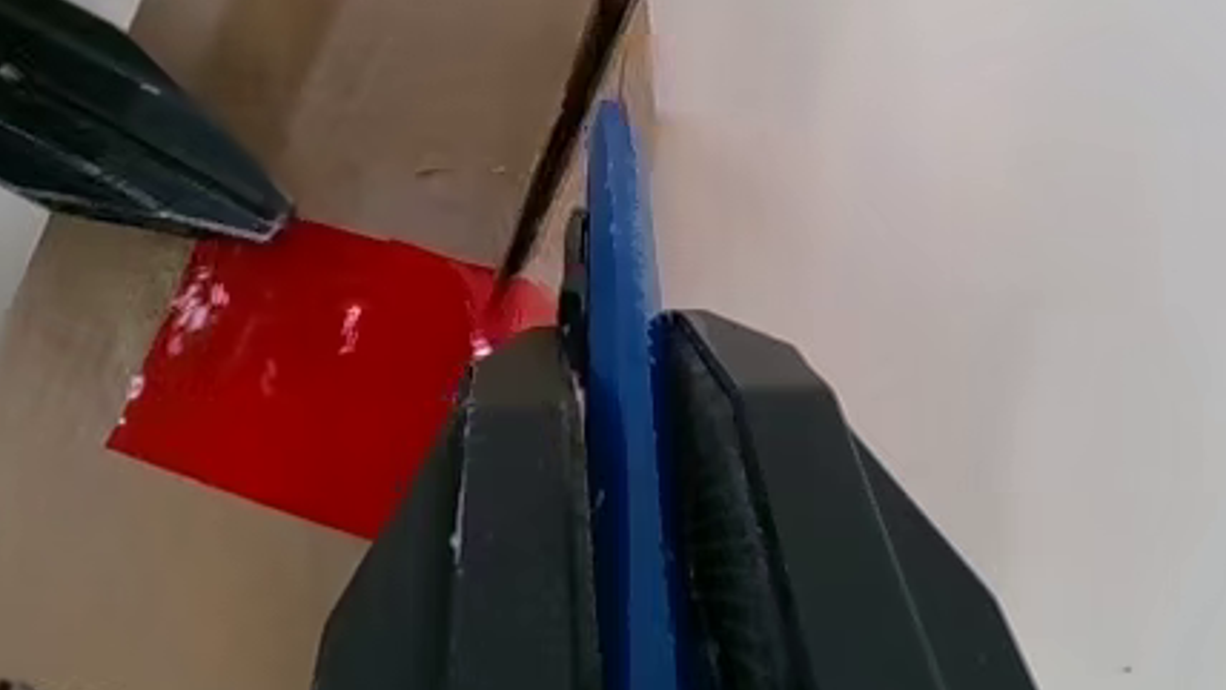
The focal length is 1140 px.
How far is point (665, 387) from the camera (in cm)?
8.3
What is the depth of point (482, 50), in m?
0.183
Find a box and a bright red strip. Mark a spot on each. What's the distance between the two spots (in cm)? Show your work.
Box: pixel (116, 599), depth ≈ 17.2 cm
Bright red strip: pixel (307, 362), depth ≈ 17.4 cm
Gap across the image ≈ 4.6 cm
Depth gap = 17.4 - 17.2 = 0.2 cm
Total distance = √(gap across the image² + depth gap²) = √(4.6² + 0.2²) = 4.6 cm
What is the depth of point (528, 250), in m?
0.172
